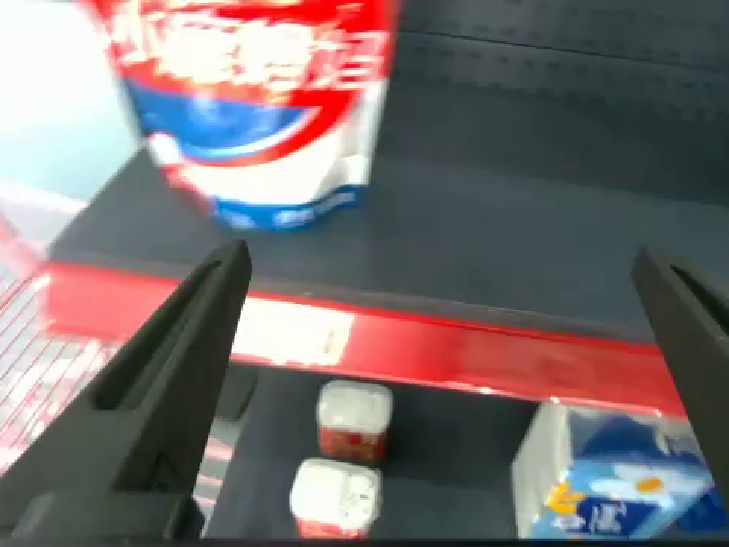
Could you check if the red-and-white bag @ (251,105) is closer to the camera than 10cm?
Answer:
no
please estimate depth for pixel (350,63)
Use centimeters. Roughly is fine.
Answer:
25
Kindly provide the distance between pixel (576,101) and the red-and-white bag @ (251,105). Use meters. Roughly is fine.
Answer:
0.36
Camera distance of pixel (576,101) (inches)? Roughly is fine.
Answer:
19
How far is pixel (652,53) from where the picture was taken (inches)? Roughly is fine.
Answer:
18
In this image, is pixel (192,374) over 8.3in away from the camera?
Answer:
no
